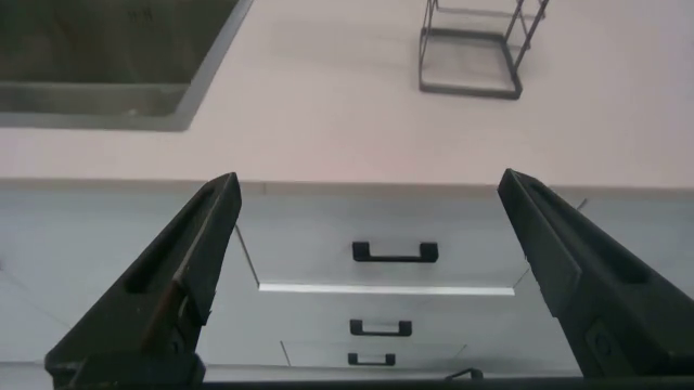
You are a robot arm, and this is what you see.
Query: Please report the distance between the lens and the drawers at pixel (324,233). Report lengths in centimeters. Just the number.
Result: 40.0
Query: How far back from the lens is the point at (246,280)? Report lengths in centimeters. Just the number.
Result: 48.9
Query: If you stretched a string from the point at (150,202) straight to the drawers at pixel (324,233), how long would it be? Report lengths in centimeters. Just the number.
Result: 18.3
